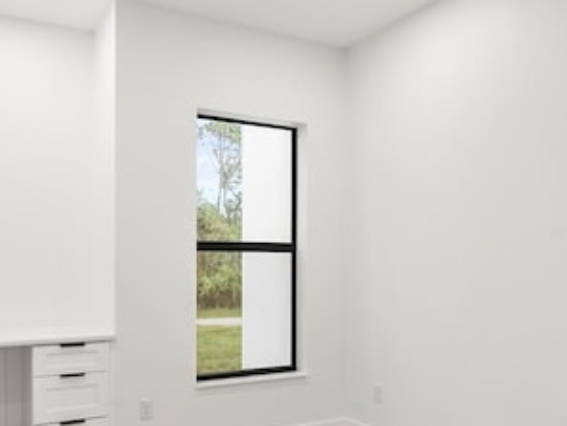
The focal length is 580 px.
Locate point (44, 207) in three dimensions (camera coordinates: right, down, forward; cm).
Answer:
(-151, -3, 360)

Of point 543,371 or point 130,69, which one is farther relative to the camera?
point 130,69

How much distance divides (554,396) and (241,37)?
2.76 meters

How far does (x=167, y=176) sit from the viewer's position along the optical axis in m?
3.49

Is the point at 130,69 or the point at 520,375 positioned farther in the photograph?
the point at 130,69

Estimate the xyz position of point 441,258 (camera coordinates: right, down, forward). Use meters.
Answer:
(0.91, 0.28, 3.43)

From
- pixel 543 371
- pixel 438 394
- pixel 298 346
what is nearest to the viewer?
pixel 543 371

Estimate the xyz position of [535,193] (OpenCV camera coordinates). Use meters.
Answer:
(1.22, -0.08, 2.97)

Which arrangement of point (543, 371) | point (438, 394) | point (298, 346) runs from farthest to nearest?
point (298, 346) > point (438, 394) > point (543, 371)

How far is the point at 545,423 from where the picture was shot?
2782 mm

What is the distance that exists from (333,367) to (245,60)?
214cm

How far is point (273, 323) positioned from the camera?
4.13m

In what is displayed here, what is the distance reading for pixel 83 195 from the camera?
3729 millimetres

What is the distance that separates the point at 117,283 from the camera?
10.7 feet

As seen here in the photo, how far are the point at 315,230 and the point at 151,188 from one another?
121cm

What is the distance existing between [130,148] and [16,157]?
2.54ft

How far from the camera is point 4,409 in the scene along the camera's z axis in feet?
10.8

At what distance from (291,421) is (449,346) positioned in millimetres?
1187

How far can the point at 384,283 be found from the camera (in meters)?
3.80

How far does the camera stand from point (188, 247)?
352cm

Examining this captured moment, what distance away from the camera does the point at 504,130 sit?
315 centimetres

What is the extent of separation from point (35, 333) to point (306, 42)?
2.60 meters

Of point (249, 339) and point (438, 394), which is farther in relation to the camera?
point (249, 339)
